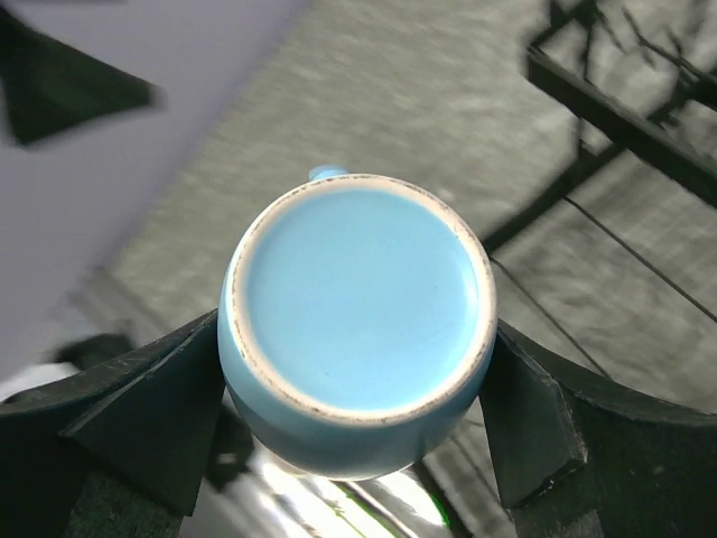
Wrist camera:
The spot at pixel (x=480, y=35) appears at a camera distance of 559 mm.
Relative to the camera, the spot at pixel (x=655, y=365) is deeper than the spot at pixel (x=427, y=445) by 257 mm.
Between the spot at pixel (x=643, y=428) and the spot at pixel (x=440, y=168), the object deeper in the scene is the spot at pixel (x=440, y=168).
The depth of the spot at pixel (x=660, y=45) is 465 mm.
